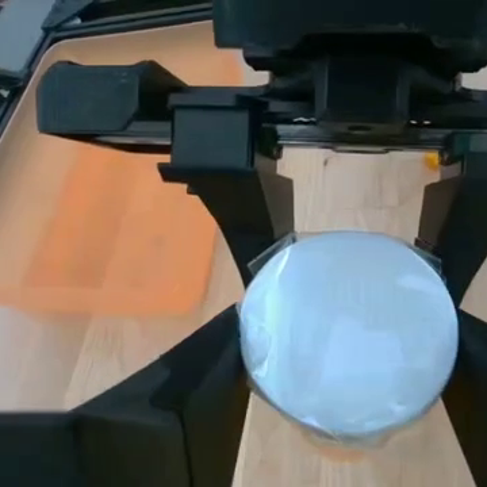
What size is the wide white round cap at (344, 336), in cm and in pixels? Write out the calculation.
True span ≈ 4.3 cm
Edges: (241, 336), (456, 336)
Apparent span = 456 - 241 = 215 px
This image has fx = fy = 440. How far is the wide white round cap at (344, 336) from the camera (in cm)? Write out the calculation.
Distance from the camera = focal length × true span / apparent span = 440 × 4.3 / 215 = 8.8 cm
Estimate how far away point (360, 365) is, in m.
0.08
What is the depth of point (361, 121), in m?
0.11
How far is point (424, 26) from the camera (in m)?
0.07
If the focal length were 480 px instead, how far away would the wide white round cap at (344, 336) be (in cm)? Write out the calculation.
Distance from the camera = focal length × true span / apparent span = 480 × 4.3 / 215 = 9.6 cm
